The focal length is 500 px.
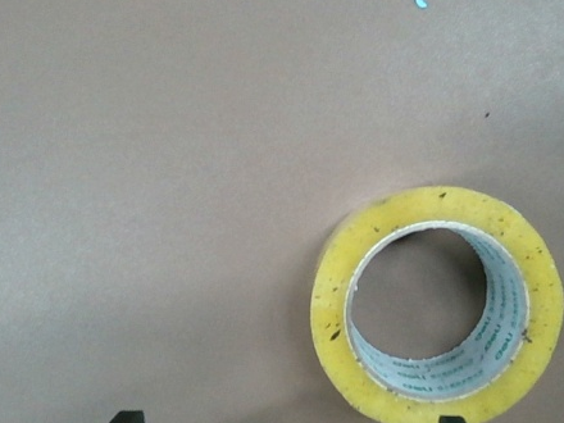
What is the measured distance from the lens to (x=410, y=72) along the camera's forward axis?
10.04 inches

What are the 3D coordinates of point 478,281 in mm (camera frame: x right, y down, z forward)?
(105, 37, 254)

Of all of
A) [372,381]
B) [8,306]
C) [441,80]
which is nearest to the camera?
[372,381]

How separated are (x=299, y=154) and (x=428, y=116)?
0.069 meters

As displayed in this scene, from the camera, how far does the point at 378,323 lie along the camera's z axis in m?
0.260

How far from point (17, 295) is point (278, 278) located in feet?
0.464

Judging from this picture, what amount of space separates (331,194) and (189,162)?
0.076m

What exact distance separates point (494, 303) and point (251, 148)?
14.8cm

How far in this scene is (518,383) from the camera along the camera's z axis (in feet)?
0.684

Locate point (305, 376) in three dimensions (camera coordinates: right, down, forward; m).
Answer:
(0.013, 0.090, 0.264)

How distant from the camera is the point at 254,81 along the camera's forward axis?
262mm

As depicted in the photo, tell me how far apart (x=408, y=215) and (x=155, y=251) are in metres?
0.136

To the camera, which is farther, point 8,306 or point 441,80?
point 8,306

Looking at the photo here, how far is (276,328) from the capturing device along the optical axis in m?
0.264

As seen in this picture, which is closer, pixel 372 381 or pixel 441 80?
pixel 372 381

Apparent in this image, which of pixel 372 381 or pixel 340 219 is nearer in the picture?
pixel 372 381

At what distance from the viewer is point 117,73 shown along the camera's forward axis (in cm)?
26.7

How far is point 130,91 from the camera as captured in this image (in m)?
0.267

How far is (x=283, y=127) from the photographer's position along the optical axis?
26.1cm

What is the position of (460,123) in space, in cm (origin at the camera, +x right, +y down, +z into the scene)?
(9.2, -4.5, 25.4)

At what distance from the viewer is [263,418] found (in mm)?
266

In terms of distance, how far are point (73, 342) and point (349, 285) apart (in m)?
0.160

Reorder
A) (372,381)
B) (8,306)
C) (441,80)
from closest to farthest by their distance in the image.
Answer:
(372,381), (441,80), (8,306)
